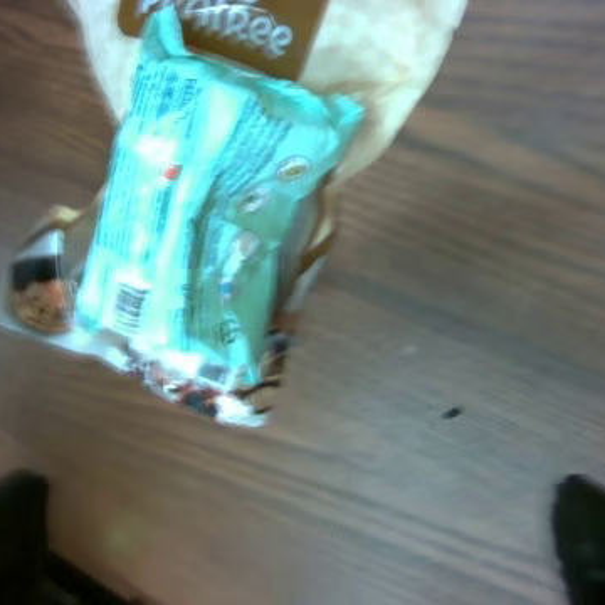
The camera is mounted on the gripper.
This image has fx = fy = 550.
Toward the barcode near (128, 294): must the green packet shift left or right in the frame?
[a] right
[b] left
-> [b]
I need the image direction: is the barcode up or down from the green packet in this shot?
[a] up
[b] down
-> [b]
